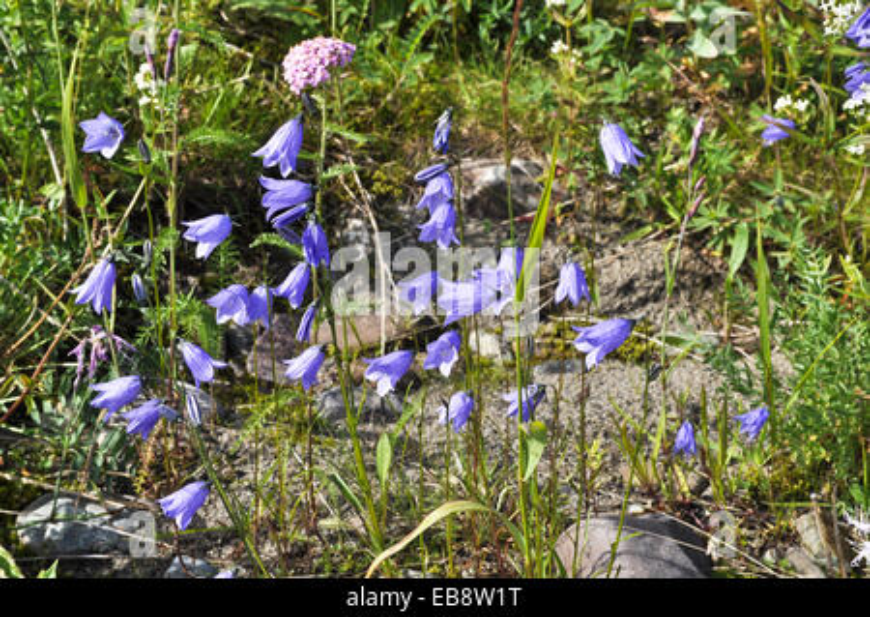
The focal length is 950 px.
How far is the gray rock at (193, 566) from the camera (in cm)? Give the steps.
Opposite edges: (165, 571), (217, 571)
True span ≈ 14.2 cm
Apparent span = 217 − 165 = 52 px
Depth = focal length × true span ÷ apparent span = 950 × 14.2 ÷ 52 = 259.4 cm
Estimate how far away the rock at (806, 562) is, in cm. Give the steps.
Opposite edges: (789, 547), (817, 577)
True span ≈ 11.2 cm
Apparent span = √((817 − 789)² + (577 − 547)²) = 41 px
Depth = focal length × true span ÷ apparent span = 950 × 11.2 ÷ 41 = 259.5 cm
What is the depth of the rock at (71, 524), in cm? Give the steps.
Opposite edges: (17, 538), (127, 538)
True span ≈ 31.1 cm
Apparent span = 127 − 17 = 110 px
Depth = focal length × true span ÷ apparent span = 950 × 31.1 ÷ 110 = 268.6 cm
